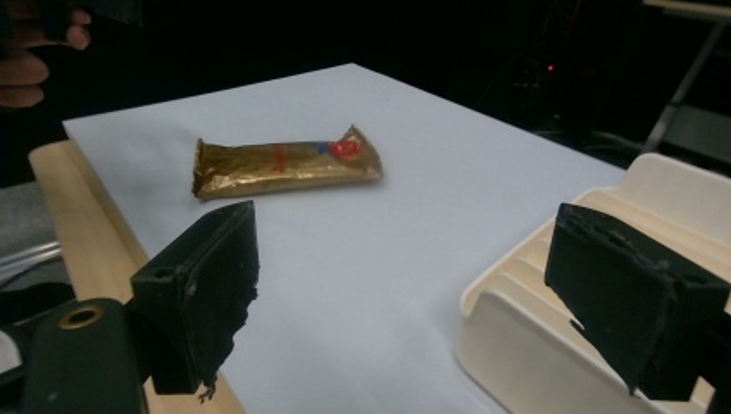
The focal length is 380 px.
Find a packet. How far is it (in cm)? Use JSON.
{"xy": [247, 169], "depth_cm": 38.2}
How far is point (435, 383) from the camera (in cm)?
23.6
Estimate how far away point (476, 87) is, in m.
1.67
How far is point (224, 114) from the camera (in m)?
0.54
